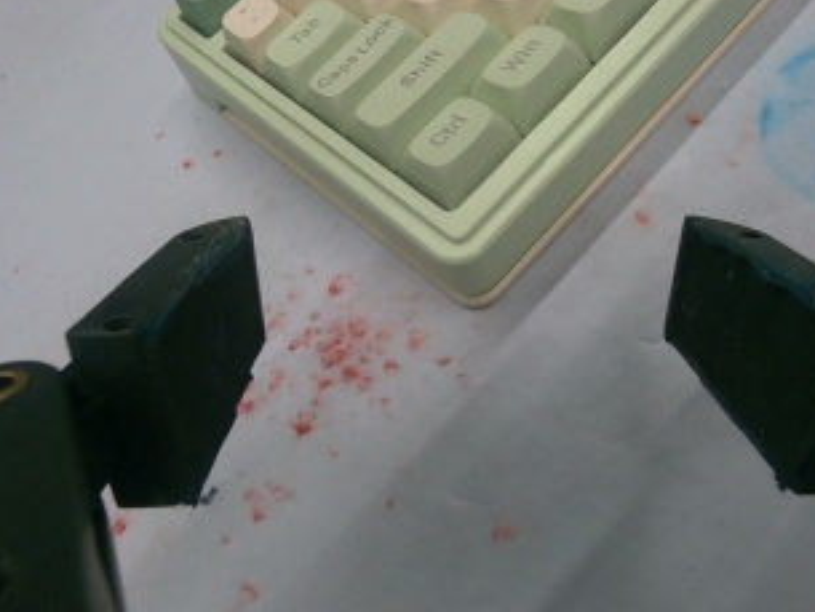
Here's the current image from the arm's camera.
would the Ctrl key at (468, 137) be more than 5.4 cm across
(A) Yes
(B) No
B

Next, the distance between the Ctrl key at (468, 137) and the keyboard at (452, 94).
1.7 cm

